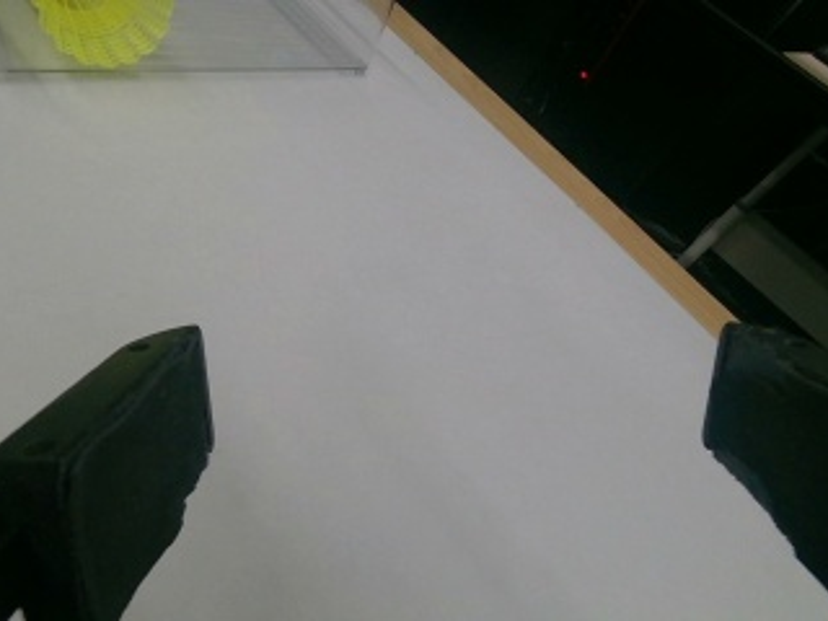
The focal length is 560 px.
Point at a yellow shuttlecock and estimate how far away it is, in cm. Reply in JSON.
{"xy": [104, 27], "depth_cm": 27.1}
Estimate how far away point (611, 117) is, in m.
1.80
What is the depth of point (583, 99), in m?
1.89
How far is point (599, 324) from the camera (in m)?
0.34
